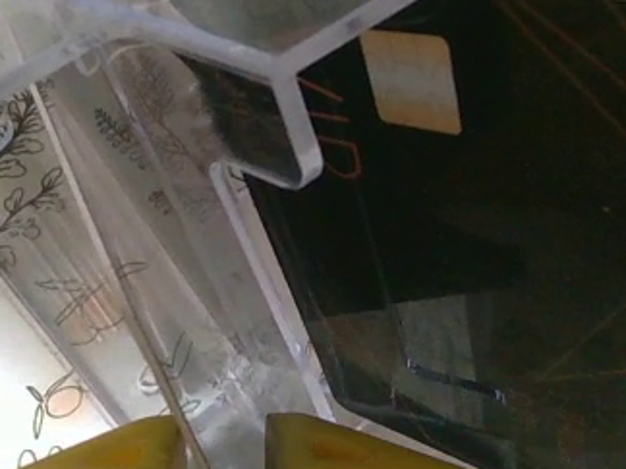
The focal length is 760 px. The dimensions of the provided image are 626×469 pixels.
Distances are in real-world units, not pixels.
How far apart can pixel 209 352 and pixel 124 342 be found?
0.016m

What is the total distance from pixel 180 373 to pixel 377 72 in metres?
0.076

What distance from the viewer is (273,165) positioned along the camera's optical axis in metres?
0.063

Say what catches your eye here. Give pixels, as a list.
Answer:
- black credit cards (561, 222)
- clear box (78, 66)

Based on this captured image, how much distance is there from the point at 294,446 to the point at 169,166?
44mm

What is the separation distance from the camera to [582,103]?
6.0 cm

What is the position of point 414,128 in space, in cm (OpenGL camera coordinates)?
(0.9, 1.0, -7.1)

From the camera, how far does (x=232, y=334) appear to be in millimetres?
126

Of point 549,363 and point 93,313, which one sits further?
point 93,313

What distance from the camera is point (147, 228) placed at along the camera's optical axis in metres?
0.112

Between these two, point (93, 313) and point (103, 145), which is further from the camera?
point (93, 313)

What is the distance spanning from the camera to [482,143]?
6.8cm

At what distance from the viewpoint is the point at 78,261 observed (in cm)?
11.7

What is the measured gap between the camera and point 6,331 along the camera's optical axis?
115mm

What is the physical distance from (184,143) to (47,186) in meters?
0.022

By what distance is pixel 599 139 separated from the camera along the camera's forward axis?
2.43 inches

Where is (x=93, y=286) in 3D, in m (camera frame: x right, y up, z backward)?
(-0.036, -0.009, -0.121)

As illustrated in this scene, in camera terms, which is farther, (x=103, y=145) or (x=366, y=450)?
(x=103, y=145)
